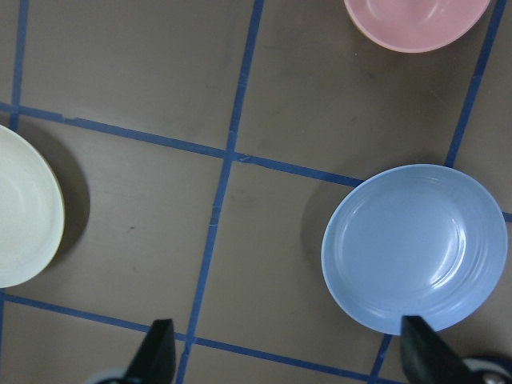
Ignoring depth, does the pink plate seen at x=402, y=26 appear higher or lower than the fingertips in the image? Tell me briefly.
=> In the image, the pink plate seen at x=402, y=26 appears higher than the fingertips.
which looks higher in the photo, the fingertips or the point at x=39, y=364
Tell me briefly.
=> The fingertips are higher in the photo.
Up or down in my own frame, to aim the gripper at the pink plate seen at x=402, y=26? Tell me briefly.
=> You'd move up.
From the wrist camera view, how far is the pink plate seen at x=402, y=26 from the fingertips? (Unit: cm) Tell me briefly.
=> 33.0 centimetres, roughly.
